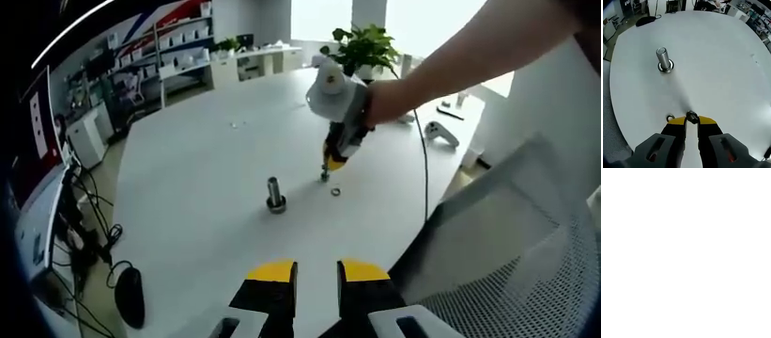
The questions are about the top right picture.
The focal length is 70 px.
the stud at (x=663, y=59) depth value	119 mm.
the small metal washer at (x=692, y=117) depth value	116 mm.
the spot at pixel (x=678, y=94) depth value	155 mm.
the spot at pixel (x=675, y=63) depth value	175 mm.
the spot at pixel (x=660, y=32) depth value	206 mm.
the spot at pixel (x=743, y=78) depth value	184 mm.
